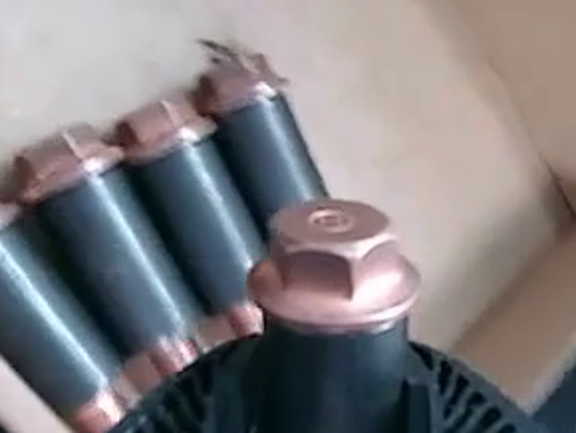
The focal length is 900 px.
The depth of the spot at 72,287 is 21.3cm.
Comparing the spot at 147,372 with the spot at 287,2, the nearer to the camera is the spot at 147,372.
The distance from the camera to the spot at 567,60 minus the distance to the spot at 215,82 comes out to 5.3cm.
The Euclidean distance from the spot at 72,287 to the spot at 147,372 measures 2.6cm.
